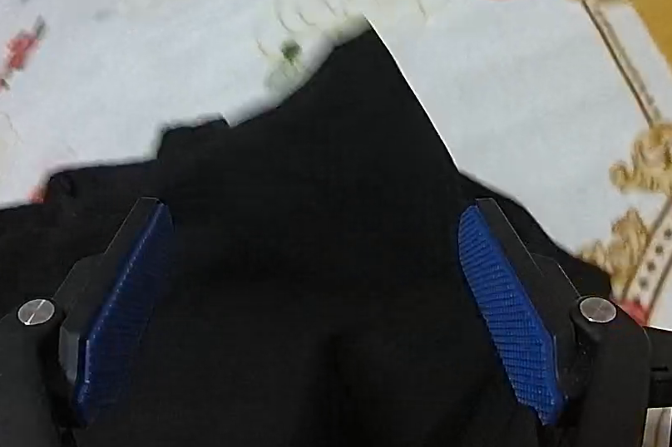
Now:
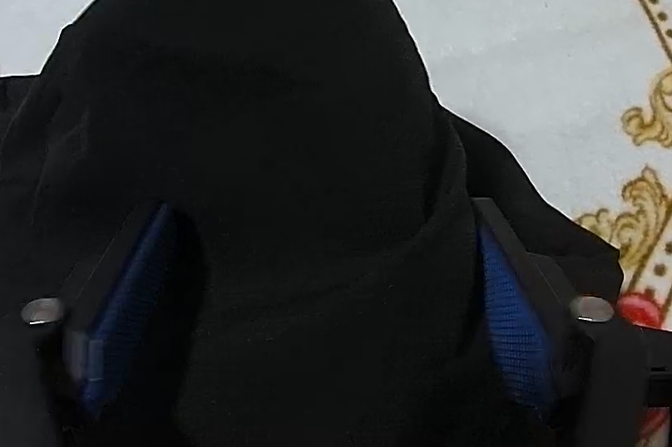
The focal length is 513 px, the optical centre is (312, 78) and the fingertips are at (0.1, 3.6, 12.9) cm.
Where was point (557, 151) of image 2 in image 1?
[562, 203]
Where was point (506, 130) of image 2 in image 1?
[522, 191]
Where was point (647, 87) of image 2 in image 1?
[630, 146]
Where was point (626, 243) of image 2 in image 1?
[616, 266]
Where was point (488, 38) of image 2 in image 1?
[507, 120]
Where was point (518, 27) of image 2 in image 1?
[529, 109]
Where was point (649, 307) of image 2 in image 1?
[638, 311]
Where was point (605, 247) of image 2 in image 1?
[600, 271]
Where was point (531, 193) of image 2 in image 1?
[541, 235]
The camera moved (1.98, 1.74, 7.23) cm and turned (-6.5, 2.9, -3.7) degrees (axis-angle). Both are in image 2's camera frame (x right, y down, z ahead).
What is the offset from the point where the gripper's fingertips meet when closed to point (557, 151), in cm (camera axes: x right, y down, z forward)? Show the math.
In image 1: (562, 203)
Lens distortion: too large to triangulate
Estimated depth ≈ 19.3 cm
Right of the camera ≈ 10.1 cm
Down from the camera ≈ 3.0 cm
Offset = (right, down, depth) - fingertips = (10.1, 3.0, 19.3) - (0.1, 3.6, 12.9) = (10.0, -0.6, 6.4) cm
Between the fingers? no
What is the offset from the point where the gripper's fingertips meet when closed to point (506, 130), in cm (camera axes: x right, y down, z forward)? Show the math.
In image 1: (522, 191)
Lens distortion: too large to triangulate
Estimated depth ≈ 20.9 cm
Right of the camera ≈ 8.4 cm
Down from the camera ≈ 2.2 cm
Offset = (right, down, depth) - fingertips = (8.4, 2.2, 20.9) - (0.1, 3.6, 12.9) = (8.3, -1.4, 8.0) cm
Between the fingers? no
